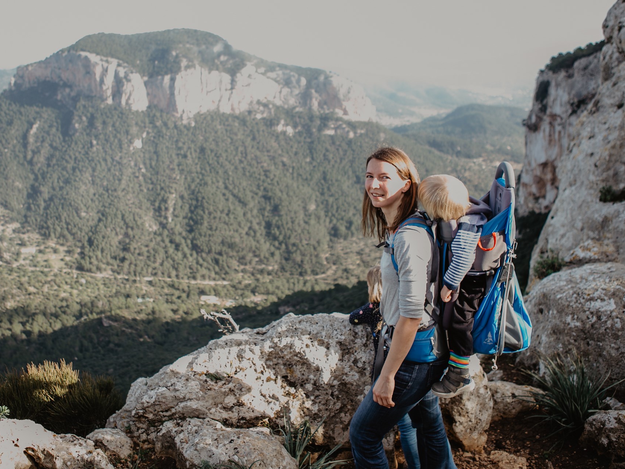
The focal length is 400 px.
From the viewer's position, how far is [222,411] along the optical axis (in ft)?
10.7

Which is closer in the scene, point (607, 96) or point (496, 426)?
point (496, 426)

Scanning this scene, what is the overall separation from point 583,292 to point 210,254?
74.6 m

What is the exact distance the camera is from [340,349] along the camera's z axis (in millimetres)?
3364

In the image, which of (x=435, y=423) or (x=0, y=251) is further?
(x=0, y=251)

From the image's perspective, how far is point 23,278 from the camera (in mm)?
57361

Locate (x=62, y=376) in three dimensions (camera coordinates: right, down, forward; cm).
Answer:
(-261, 149, 426)

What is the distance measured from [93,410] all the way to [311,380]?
238 cm

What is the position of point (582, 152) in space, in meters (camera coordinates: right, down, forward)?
(5.67, -1.71, 8.24)

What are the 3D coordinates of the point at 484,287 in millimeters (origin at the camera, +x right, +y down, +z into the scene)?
(965, 295, 2219)

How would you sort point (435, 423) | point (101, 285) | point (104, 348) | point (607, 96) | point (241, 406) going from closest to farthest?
1. point (435, 423)
2. point (241, 406)
3. point (607, 96)
4. point (104, 348)
5. point (101, 285)

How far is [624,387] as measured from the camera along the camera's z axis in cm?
354

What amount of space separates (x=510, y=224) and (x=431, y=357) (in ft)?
2.72

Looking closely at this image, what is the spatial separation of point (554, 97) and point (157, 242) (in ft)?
228

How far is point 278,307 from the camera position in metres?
46.9

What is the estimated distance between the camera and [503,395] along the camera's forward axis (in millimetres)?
3785

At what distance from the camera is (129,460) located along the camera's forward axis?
120 inches

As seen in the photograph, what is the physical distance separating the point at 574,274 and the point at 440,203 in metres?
4.02

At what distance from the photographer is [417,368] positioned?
7.04ft

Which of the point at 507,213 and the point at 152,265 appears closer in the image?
the point at 507,213

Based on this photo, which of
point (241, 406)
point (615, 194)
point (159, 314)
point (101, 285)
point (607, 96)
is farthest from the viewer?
point (101, 285)

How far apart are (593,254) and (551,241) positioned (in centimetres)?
150

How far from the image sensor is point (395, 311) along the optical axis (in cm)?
210
